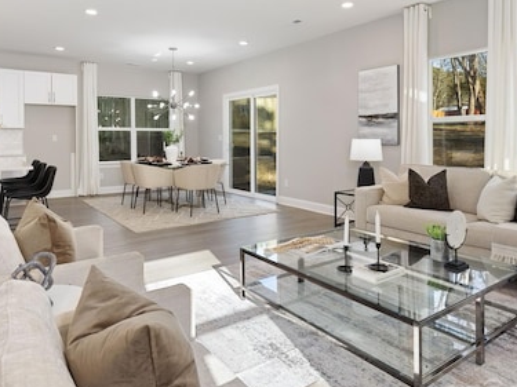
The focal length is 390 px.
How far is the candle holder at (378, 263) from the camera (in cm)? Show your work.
Edge pixels: (378, 242), (378, 272)
Actual size ≈ 18.9 cm
Size in the image = 272 - 242 = 30 px
Depth = focal length * actual size / size in the image = 390 * 18.9 / 30 = 245.7 cm
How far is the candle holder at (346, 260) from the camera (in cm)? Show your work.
Edge pixels: (349, 245), (342, 272)
Actual size ≈ 18.2 cm
Size in the image = sqrt((349 - 342)^2 + (272 - 245)^2) = 28 px
Depth = focal length * actual size / size in the image = 390 * 18.2 / 28 = 253.5 cm
